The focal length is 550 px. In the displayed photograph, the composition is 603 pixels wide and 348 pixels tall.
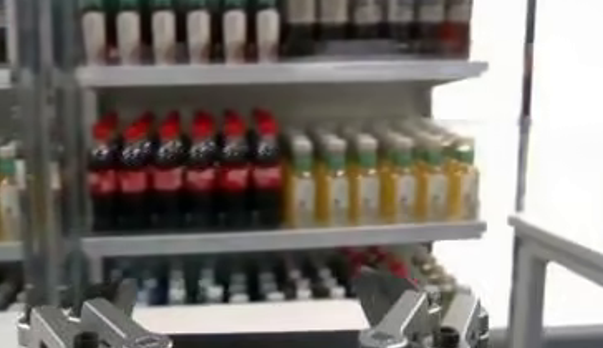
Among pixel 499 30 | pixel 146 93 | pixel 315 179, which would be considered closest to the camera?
pixel 315 179

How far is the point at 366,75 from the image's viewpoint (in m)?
1.188

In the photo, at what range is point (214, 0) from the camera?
116.4cm

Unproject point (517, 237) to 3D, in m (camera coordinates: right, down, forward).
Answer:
(0.424, 0.126, 1.151)

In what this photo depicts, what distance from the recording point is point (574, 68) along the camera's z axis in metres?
1.762

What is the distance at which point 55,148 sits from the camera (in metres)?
1.028

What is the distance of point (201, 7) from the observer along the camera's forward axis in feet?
3.774

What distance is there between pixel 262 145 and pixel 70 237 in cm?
44.5

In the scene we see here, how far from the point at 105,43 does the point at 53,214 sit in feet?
1.230

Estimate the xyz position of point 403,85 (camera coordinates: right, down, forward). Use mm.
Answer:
(275, -244, 1555)

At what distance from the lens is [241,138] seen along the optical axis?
117.5 cm

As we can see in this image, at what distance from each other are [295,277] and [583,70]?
1.122 m

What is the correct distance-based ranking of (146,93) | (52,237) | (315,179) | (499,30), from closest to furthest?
(52,237), (315,179), (146,93), (499,30)

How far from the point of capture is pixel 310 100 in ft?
4.951

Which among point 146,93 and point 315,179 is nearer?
point 315,179

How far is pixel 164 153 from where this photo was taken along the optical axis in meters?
1.147

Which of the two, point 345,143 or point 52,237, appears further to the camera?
point 345,143

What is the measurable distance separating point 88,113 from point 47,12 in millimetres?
347

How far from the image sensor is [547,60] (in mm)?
1725

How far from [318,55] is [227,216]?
0.405m

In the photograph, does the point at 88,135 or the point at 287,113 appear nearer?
the point at 88,135

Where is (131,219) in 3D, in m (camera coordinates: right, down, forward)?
(-0.370, 0.099, 1.162)

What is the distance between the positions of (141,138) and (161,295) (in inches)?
14.69
